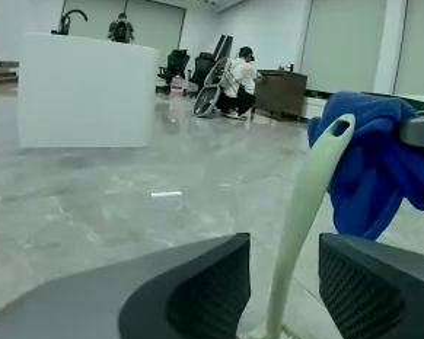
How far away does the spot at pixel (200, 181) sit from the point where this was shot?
98.0 centimetres
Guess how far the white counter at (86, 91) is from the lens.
109.3 centimetres
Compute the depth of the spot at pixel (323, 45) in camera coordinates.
275.6 centimetres
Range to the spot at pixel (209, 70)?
501.0 centimetres
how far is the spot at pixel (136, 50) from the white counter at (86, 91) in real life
32.8 centimetres
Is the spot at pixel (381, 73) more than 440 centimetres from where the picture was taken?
no
